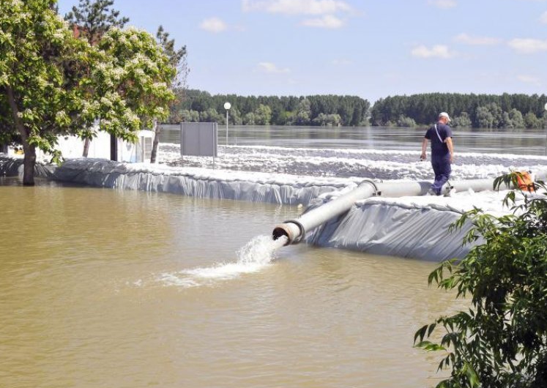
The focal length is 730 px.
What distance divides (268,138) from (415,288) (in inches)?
2684

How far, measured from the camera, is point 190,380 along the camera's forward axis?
19.7ft

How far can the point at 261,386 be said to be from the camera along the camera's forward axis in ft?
19.4

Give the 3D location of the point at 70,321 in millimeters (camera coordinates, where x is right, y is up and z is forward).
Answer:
(-2159, -1352, 7731)

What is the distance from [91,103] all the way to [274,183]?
7.67 meters

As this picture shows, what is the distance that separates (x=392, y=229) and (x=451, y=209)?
3.42 ft

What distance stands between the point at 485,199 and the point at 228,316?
617 cm

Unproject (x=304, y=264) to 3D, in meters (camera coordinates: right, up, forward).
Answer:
(0.48, -1.07, 11.00)

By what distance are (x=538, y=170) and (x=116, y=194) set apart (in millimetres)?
11771

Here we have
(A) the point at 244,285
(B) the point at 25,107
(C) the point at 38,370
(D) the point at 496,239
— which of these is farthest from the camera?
(B) the point at 25,107

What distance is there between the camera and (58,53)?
961 inches

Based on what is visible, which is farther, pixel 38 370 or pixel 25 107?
pixel 25 107

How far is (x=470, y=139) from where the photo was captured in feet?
248

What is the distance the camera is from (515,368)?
14.6ft

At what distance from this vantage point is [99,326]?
7.54m

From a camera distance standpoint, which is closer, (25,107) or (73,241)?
(73,241)

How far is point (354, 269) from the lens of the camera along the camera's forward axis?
10.7 m

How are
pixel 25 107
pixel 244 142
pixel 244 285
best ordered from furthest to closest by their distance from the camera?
pixel 244 142, pixel 25 107, pixel 244 285

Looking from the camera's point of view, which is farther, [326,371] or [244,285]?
[244,285]

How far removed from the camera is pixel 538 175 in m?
17.0

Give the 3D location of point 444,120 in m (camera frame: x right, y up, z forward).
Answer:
(3.18, 1.37, 13.50)

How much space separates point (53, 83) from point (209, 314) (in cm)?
1759

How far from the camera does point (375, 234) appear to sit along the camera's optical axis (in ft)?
39.5
